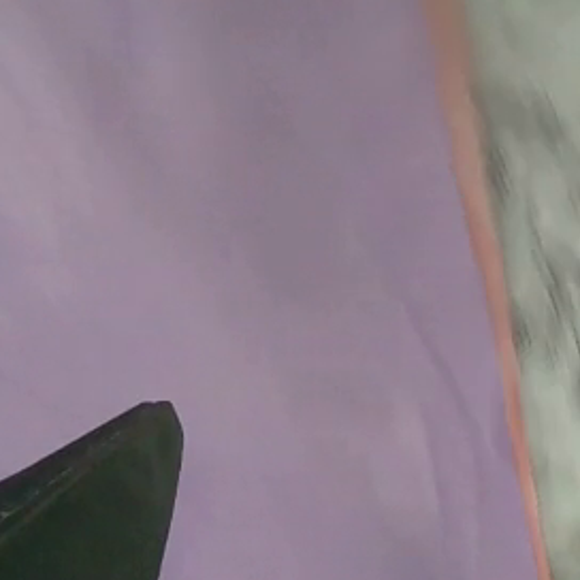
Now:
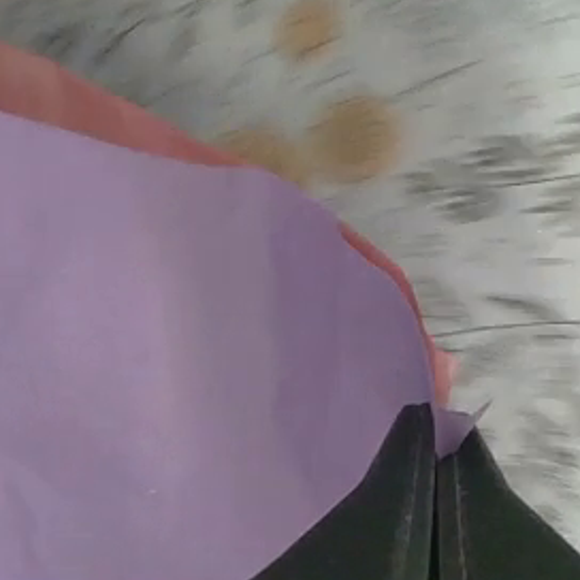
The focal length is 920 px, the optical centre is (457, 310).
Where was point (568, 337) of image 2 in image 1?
[573, 132]
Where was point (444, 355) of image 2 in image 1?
[422, 178]
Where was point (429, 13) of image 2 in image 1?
out of view
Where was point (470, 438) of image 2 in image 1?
on the gripper
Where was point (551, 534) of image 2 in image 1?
on the gripper
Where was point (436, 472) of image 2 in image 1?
on the gripper
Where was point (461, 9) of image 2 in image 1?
out of view
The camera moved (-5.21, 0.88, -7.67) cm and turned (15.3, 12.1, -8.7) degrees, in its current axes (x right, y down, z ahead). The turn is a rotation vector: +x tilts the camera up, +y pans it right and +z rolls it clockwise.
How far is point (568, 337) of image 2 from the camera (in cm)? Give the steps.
Same point in image 1: (573, 132)
Lens distortion: small
Without the rotation = (573, 132) rotated by (-15.3, -12.1, 8.7) degrees = (384, 385)
Shift in x = 384 - 568 = -184 px
Pixels from centre = 384 - 457 = -73 px
Depth = (focal length * move right - pixels from centre * move ahead) / shift = (920 * (-5.21) - (-73) * (-7.67)) / (-184) = (-4793.2 - 559.91) / (-184) = -5353.11 / (-184) = 29.1 cm
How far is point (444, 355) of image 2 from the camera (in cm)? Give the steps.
Same point in image 1: (422, 178)
Lens distortion: small
Without the rotation = (422, 178) rotated by (-15.3, -12.1, 8.7) degrees = (225, 406)
Shift in x = 225 - 444 = -219 px
Pixels from centre = 225 - 457 = -232 px
Depth = (focal length * move right - pixels from centre * move ahead) / shift = (920 * (-5.21) - (-232) * (-7.67)) / (-219) = (-4793.2 - 1779.44) / (-219) = -6572.64 / (-219) = 30.0 cm
